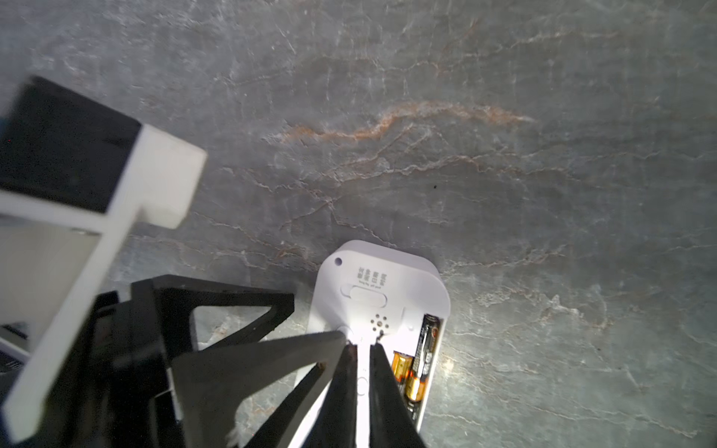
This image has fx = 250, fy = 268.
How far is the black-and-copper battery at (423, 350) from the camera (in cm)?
12.8
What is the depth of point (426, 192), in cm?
17.8
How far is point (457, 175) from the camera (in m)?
0.175
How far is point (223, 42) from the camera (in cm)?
19.9
